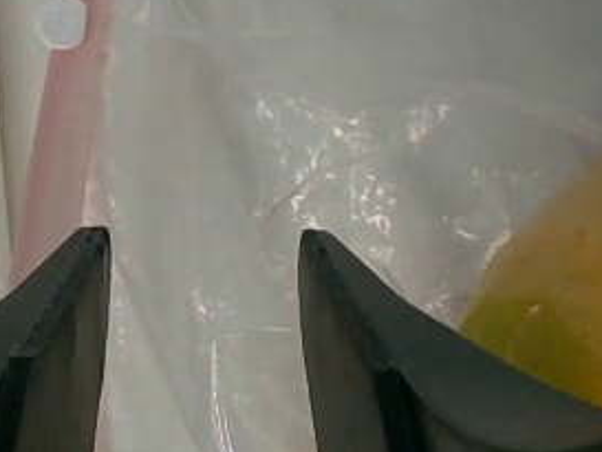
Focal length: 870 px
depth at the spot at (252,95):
28 cm
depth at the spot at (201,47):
28 cm
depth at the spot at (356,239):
27 cm
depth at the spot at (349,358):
10 cm
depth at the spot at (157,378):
33 cm
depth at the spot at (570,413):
8 cm
